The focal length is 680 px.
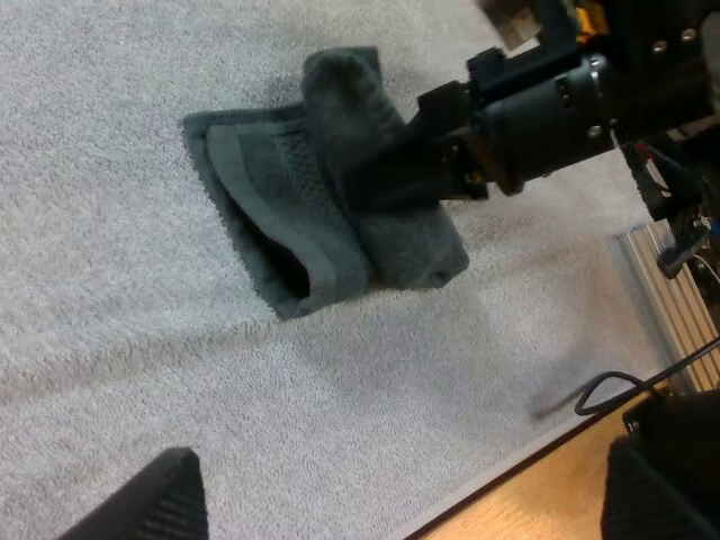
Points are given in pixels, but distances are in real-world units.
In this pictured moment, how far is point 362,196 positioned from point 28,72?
0.610 feet

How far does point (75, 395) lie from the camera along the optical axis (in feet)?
1.05

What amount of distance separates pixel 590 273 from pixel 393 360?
239 millimetres

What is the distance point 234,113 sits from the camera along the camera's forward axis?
42.4 cm

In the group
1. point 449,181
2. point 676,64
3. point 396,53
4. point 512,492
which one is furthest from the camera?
point 396,53

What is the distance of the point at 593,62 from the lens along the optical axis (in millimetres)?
312

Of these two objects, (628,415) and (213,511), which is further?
(628,415)

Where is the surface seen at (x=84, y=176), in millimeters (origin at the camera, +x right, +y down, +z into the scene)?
(-150, -55, 358)

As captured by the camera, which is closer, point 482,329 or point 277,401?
point 277,401

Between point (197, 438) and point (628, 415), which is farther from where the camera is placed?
point (628, 415)

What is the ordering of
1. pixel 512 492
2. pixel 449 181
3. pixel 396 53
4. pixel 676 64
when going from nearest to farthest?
pixel 676 64
pixel 449 181
pixel 512 492
pixel 396 53

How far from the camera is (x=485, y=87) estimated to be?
1.068ft

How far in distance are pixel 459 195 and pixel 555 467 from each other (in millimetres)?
232

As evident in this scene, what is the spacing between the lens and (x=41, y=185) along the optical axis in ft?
1.12

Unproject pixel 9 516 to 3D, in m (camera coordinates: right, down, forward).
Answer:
(-0.154, 0.099, 0.290)

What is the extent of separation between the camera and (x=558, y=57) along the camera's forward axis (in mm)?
315

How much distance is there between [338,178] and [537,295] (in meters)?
0.21

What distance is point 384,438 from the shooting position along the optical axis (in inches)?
16.25

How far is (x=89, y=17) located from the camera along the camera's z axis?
0.39 m

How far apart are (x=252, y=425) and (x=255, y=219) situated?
0.12 metres

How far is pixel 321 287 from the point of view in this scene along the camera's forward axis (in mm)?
395

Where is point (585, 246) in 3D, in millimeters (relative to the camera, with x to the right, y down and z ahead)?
(184, -30, 600)

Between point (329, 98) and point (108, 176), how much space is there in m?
0.13
